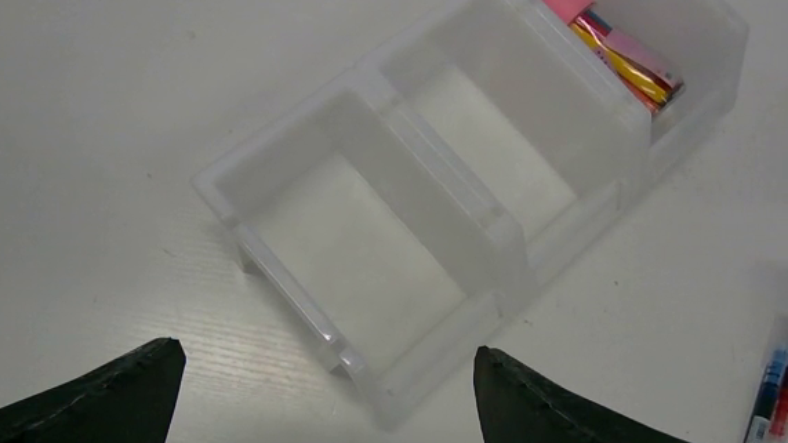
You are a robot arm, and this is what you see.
<question>Which way, and how far, should the hand shift sideways to be centered on the blue pen, in mm? Answer in a sentence.</question>
<answer>I'd say 313 millimeters to the right.</answer>
<question>How far forward must the end effector still travel before its fingertips draw even with the blue pen, in mm? Tell me briefly.</question>
<answer>114 millimeters or so.</answer>
